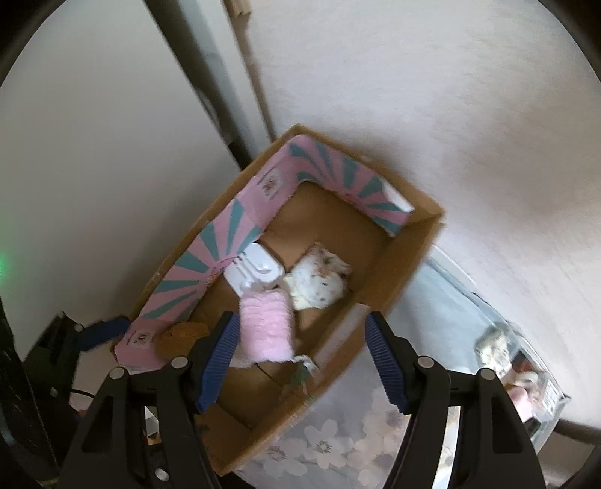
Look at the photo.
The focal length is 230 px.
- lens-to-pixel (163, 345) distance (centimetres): 23.4
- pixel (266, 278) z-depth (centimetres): 26.8
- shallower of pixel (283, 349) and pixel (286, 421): pixel (286, 421)
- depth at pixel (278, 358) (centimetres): 22.1
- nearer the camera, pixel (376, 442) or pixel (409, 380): pixel (409, 380)
